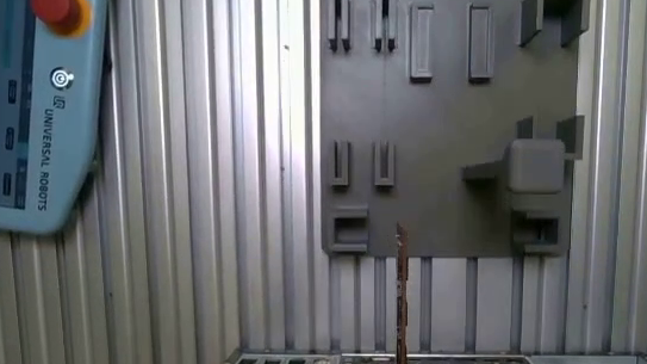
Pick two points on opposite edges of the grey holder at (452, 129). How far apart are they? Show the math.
True size ≈ 19.9 cm
Opposite edges: (322, 119), (583, 119)
Size in pixels = 583 - 322 = 261 px
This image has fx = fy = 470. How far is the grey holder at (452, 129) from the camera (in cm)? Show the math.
Depth = focal length * true size / size in pixels = 470 * 19.9 / 261 = 35.8 cm
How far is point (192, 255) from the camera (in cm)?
40.3
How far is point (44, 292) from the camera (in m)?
0.408
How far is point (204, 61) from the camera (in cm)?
38.5
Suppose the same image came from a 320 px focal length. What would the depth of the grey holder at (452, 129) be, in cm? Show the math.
Depth = focal length * true size / size in pixels = 320 * 19.9 / 261 = 24.4 cm
